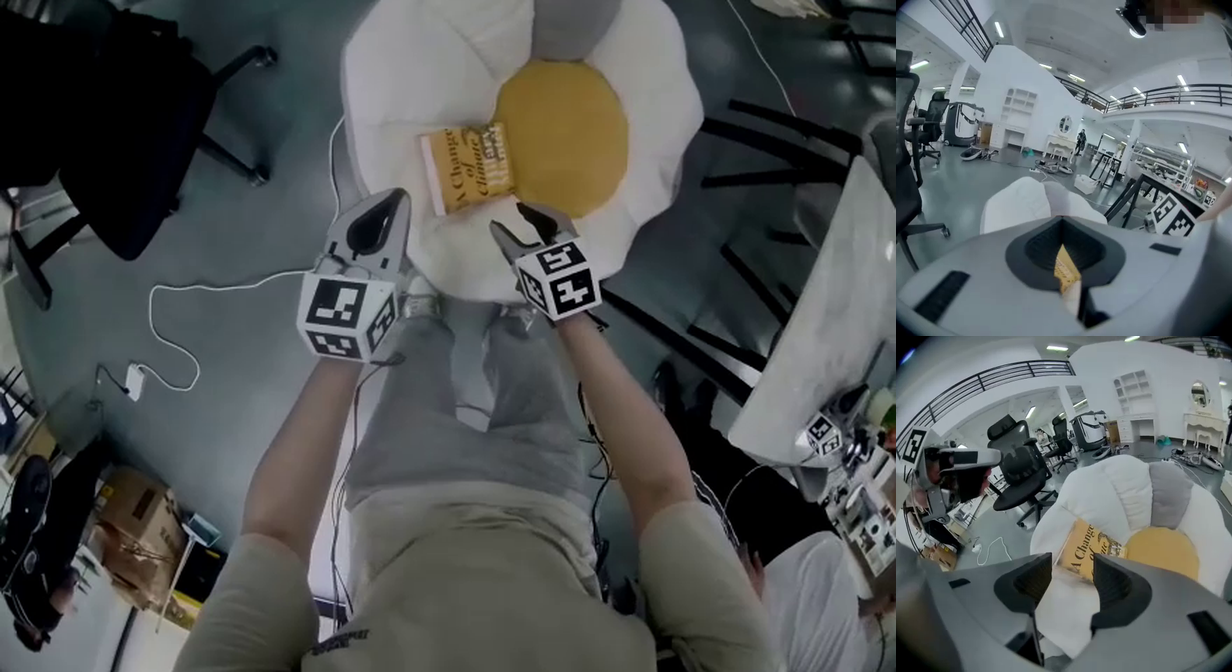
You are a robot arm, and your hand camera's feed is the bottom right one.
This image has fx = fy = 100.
Camera-to-cushion near (1129, 493) range? Tell me briefly.
Answer:
0.37m from the camera.
How far does point (1067, 469) lie from the point of view of this shot? Tell me briefly.
Answer:
It's roughly 2.08m from the lens.
Identify the one closer to the camera: point (1064, 520) or point (1114, 429). Tell me briefly.
Answer:
I'd say point (1064, 520).
